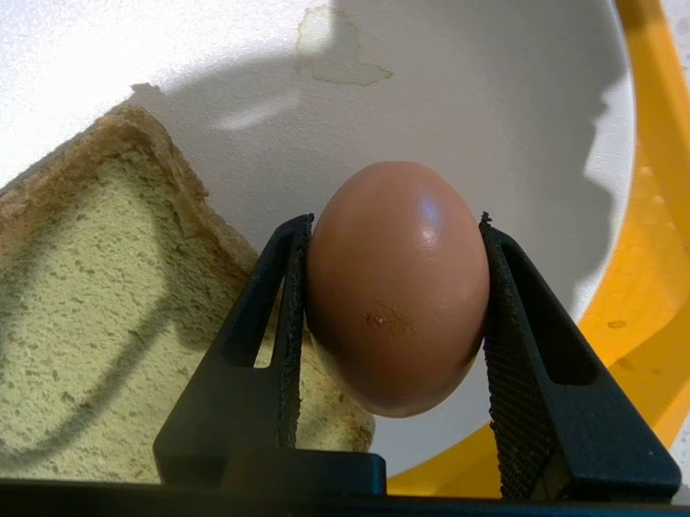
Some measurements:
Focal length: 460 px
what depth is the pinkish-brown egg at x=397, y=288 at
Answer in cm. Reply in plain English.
I'd estimate 9 centimeters.

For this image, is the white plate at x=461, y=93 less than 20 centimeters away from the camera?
Yes.

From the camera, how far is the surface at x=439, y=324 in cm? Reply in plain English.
I'd say 9 centimeters.

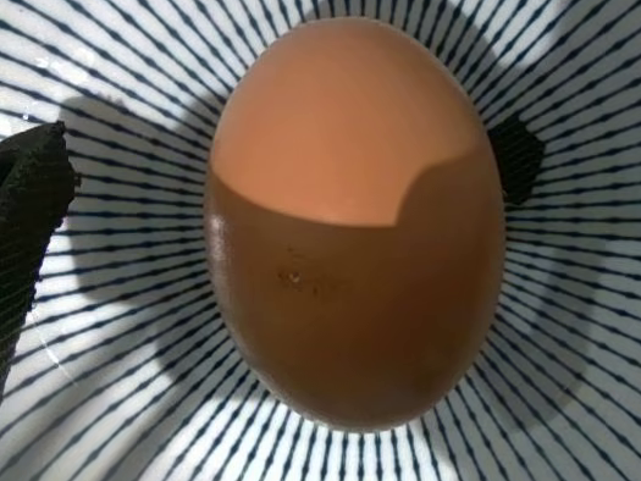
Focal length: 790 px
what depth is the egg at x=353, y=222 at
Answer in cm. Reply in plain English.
I'd estimate 9 centimeters.

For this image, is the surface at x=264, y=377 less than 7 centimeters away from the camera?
No.

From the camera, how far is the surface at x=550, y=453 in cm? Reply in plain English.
I'd say 15 centimeters.

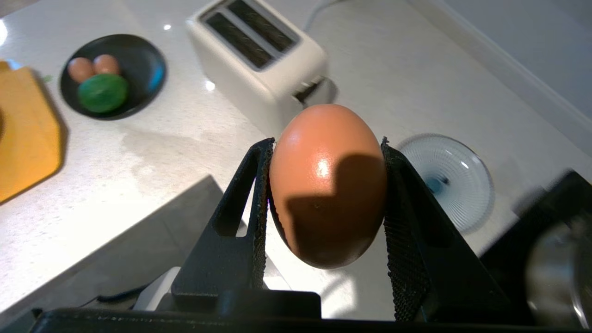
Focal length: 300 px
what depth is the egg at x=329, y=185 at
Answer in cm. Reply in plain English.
I'd estimate 9 centimeters.

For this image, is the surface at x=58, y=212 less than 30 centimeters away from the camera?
No.

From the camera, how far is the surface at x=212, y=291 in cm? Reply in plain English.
I'd say 7 centimeters.

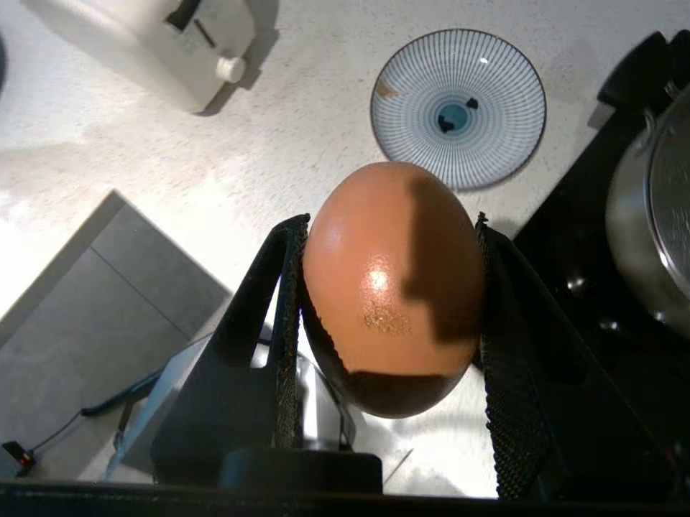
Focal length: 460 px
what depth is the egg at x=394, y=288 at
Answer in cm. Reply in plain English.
I'd estimate 9 centimeters.

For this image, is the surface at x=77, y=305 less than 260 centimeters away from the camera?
Yes.

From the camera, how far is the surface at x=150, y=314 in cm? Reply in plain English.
I'd say 138 centimeters.

